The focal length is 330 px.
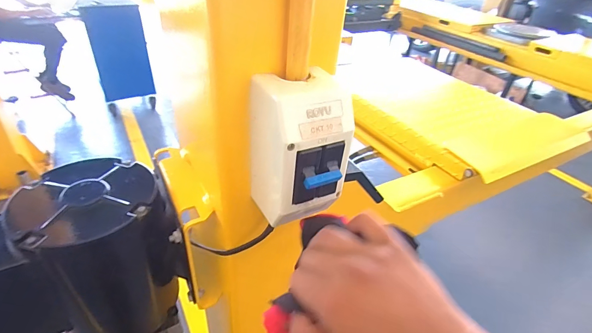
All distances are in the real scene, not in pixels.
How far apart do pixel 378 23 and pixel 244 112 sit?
2533 millimetres

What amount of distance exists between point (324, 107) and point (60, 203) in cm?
32.0

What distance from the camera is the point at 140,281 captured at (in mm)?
490

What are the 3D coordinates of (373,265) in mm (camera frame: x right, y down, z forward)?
(55, 70, 231)

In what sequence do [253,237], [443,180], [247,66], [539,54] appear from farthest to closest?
[539,54] → [443,180] → [253,237] → [247,66]

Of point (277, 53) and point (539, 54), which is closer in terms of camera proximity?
point (277, 53)

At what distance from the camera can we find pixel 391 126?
0.96 metres

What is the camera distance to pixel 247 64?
287 millimetres

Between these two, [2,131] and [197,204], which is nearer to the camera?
[197,204]

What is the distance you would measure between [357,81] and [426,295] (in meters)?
1.04

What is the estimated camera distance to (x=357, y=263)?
0.770 feet

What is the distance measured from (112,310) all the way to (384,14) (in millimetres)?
2585

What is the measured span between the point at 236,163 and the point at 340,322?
18.7cm

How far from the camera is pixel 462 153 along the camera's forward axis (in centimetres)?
81.9

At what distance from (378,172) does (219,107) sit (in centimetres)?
83.2

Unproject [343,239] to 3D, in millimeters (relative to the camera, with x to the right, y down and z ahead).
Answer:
(37, 58, 261)

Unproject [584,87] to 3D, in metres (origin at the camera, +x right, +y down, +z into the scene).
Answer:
(1.539, -0.421, 1.758)

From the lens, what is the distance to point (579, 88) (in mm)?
1779

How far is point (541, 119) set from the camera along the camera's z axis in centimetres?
100.0

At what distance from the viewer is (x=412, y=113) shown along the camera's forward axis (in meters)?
1.01

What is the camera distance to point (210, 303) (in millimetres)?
482

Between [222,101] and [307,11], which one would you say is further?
[222,101]

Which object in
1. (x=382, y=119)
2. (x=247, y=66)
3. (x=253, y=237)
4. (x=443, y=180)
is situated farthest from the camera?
(x=382, y=119)
